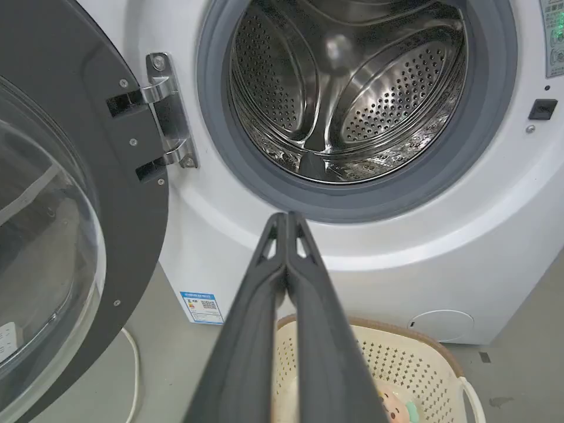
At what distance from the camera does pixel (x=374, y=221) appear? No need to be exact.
around 408 mm
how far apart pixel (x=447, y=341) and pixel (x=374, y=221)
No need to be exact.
around 329 mm
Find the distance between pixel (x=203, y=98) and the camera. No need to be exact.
around 332 mm
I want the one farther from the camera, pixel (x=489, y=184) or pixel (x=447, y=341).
pixel (x=447, y=341)
